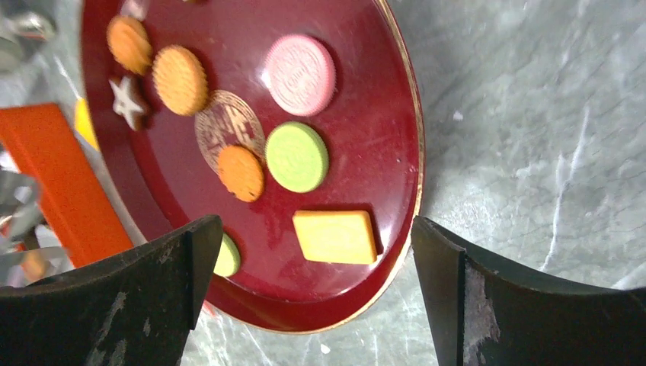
If the photo is revealed on screen with a downward wipe, which of the orange round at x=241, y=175 or the white star shows up first? The white star
Suppose you stand behind the camera facing the same way. Which shoulder, left or right, is the white star closer to? Left
If you subtract the horizontal image position of the orange round from that of the white star, measured from the left edge, is the result positive? No
If this photo were rotated 180 degrees, which would then sit nearer the top edge, the white star or the orange round? The orange round
